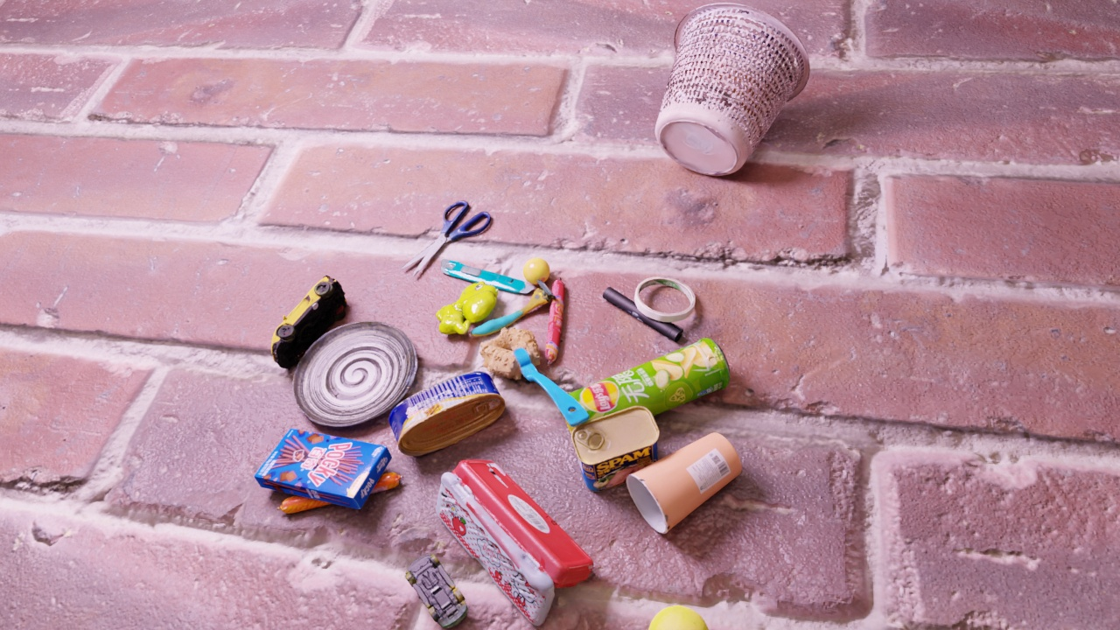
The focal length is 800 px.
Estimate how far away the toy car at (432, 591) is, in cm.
92.5
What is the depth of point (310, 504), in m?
1.016
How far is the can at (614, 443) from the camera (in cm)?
97.9
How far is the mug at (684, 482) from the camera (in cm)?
95.3
